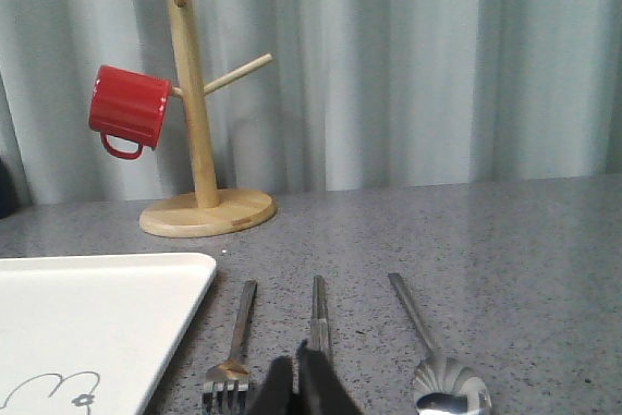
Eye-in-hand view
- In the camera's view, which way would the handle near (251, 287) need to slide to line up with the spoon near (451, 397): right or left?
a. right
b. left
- a.
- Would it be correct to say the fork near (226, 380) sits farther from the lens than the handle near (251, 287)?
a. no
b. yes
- a.
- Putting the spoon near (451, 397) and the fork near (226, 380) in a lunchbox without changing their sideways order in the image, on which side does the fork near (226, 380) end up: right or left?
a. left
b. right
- a.
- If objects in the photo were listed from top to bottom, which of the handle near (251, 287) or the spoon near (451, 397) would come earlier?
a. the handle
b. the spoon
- a.
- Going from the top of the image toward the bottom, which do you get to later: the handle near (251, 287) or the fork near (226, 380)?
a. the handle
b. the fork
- b.
